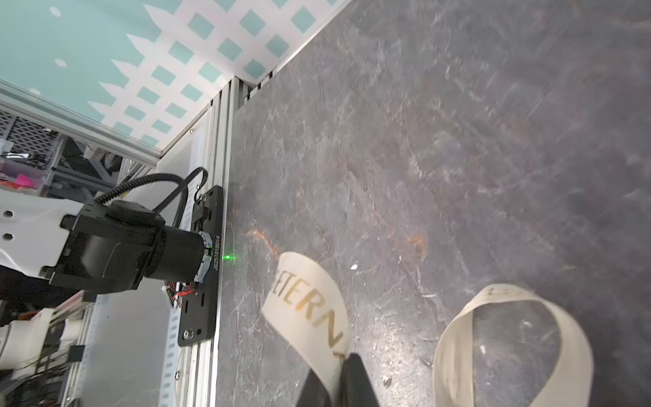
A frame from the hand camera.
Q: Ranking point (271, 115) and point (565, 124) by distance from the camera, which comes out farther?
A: point (271, 115)
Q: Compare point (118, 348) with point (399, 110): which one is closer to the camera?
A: point (399, 110)
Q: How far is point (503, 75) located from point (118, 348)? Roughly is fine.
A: 26 inches
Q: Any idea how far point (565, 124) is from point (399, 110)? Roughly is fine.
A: 5 inches
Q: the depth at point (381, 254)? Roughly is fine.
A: 9 inches
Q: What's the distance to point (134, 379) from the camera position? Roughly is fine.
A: 18 inches
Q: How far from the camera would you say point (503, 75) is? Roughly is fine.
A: 8 inches
